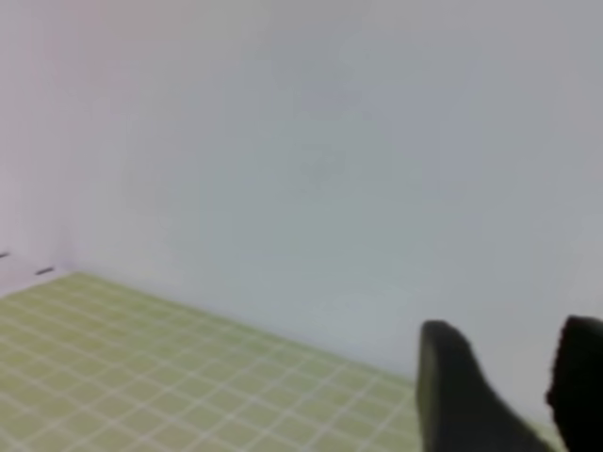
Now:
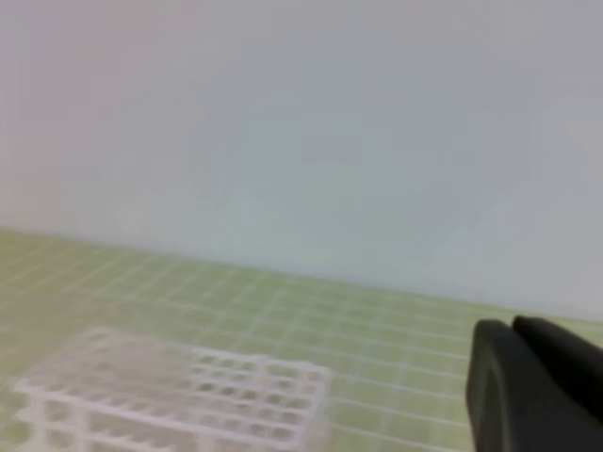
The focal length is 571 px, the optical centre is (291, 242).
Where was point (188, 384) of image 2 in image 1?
out of view
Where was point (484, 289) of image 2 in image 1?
out of view
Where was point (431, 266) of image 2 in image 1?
out of view
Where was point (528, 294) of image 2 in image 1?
out of view
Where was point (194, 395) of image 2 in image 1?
out of view
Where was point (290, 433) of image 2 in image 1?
out of view
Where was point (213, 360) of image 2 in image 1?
out of view
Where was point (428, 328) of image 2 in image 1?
out of view
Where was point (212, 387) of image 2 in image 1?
out of view
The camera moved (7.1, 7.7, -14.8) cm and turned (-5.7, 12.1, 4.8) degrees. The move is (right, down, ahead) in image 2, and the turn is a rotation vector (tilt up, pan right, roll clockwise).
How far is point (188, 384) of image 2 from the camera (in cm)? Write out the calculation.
Same point in image 1: out of view, so can't triangulate
Estimated depth ≈ 47.2 cm
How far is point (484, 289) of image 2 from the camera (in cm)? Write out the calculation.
Same point in image 1: out of view, so can't triangulate
Estimated depth ≈ 73.0 cm
